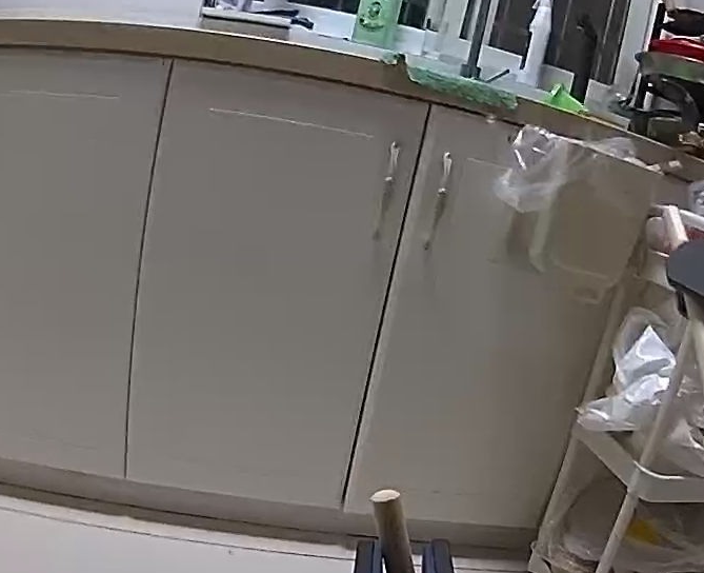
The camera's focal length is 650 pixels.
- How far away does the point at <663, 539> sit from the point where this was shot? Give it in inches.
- 35.0 inches
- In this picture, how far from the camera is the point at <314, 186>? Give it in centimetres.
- 92.7 centimetres
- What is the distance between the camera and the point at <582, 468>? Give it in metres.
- 0.982 metres
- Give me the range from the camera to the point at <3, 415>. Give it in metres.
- 0.977 metres
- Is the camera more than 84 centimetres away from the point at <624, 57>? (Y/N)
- Y
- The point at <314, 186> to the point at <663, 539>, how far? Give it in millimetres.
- 769 millimetres
